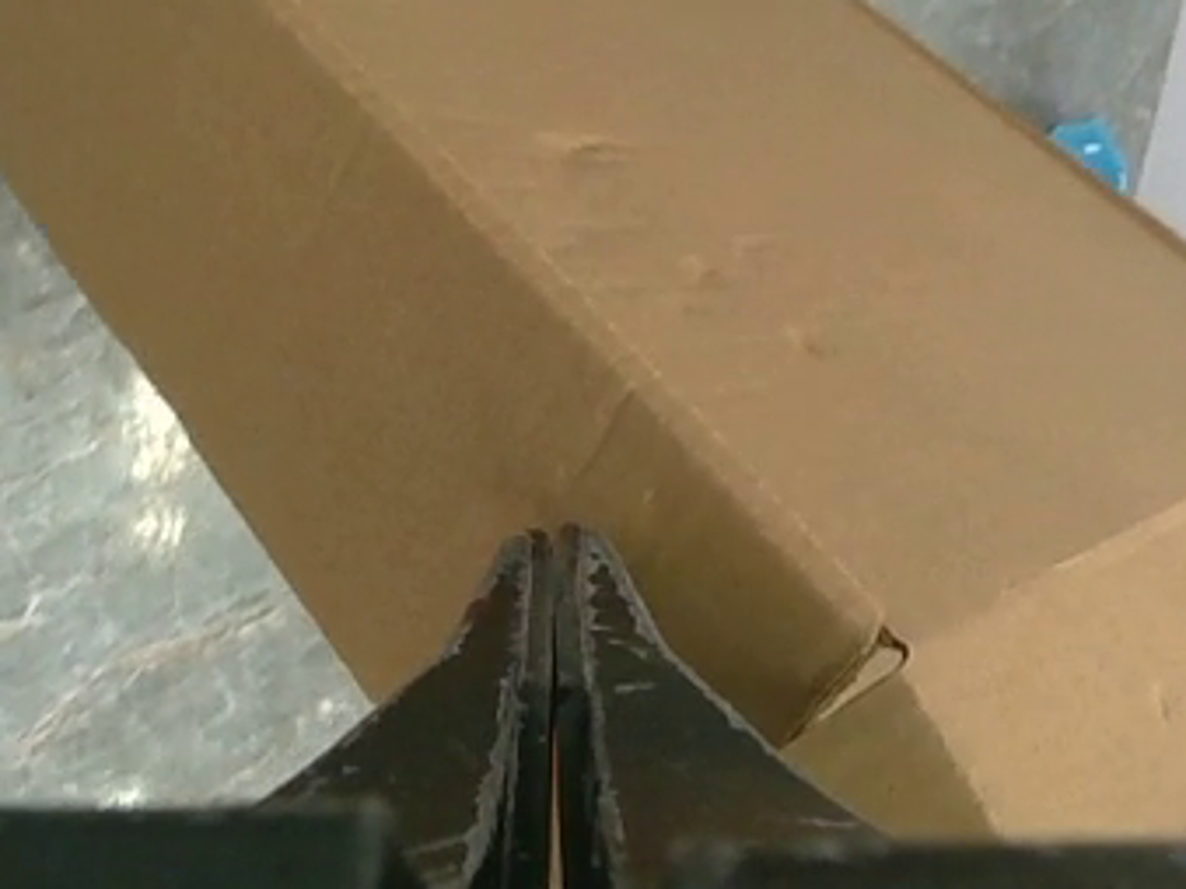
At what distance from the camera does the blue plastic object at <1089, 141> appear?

approx. 0.627 meters

